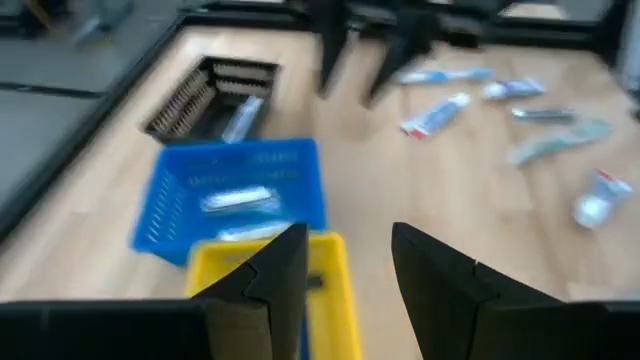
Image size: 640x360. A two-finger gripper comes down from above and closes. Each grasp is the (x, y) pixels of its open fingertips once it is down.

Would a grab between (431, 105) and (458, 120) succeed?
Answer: Yes

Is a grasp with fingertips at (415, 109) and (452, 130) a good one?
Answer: Yes

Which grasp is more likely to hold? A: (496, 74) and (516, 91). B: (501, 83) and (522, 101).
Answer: B

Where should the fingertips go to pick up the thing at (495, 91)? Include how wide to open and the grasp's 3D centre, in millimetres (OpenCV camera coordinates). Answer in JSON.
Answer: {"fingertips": [[508, 79], [517, 103]], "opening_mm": 59, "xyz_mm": [276, -133, 465]}

